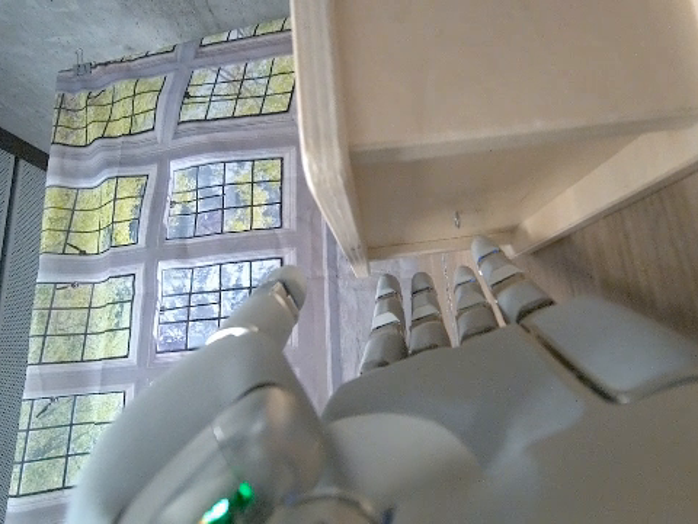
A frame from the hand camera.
### Is pixel (3, 367) at a shallower depth than pixel (236, 230)?
a) No
b) Yes
a

### Tell me if pixel (407, 136) is nearer to the camera than 1 inch.
a) No
b) Yes
a

### Compute the depth of pixel (151, 214) in camera coordinates.
a) 32 inches
b) 21 inches
a

### how far apart pixel (236, 230) and pixel (3, 367)
a) 49 inches
b) 24 inches
a

### What depth does the camera see pixel (10, 348) at?
a) 54 inches
b) 33 inches
a

### depth of pixel (3, 405)
a) 90 inches
b) 51 inches
c) 157 inches
d) 29 inches
b

### Is pixel (346, 271) at less than 12 inches from the camera?
a) Yes
b) No
b

### Can you estimate how far pixel (151, 214) is from pixel (407, 136)?
a) 20 inches
b) 11 inches
c) 35 inches
c

